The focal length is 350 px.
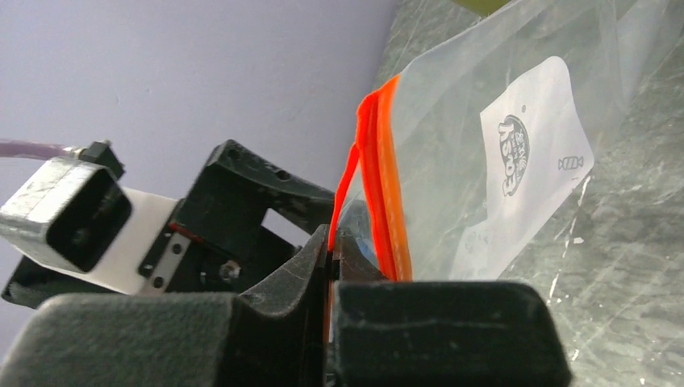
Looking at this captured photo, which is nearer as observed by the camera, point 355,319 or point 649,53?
point 355,319

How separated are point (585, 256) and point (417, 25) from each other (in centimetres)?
53.5

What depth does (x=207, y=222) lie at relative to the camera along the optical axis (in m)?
0.198

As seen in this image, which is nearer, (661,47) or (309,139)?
(661,47)

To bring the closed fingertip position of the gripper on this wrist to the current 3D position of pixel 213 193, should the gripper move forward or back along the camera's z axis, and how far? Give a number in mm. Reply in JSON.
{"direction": "forward", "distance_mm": 56}

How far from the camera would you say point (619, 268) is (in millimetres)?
296

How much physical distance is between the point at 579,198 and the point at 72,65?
739 millimetres

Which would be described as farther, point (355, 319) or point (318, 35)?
point (318, 35)

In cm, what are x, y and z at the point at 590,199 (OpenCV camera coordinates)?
(23.0, 0.7, 33.0)

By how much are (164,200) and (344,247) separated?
13.2 cm

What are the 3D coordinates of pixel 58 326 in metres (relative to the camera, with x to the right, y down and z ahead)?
(-0.026, 0.012, 0.032)

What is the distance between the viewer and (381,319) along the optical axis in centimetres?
3.2

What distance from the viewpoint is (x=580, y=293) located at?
317 mm

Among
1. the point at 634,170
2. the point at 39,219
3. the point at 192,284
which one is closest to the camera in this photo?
the point at 39,219

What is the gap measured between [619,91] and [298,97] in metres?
0.555

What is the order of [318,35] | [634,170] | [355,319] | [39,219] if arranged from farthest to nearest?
1. [318,35]
2. [634,170]
3. [39,219]
4. [355,319]

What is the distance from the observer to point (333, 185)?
79.2 centimetres

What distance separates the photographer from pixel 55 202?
14.7 centimetres

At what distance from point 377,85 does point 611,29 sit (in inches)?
19.76

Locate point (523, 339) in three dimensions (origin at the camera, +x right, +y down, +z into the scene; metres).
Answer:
(0.015, 0.013, 0.030)

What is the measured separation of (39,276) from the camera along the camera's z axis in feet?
0.657

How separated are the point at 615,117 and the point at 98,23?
2.415 feet

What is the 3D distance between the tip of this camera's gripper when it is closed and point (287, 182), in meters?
0.079

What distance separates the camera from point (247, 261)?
0.211 m

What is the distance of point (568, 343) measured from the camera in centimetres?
31.4

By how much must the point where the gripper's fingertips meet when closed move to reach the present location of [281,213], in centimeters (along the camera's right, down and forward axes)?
(-3.7, -0.5, 7.8)

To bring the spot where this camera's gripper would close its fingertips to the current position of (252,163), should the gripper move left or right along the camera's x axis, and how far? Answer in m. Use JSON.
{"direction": "left", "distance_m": 0.054}
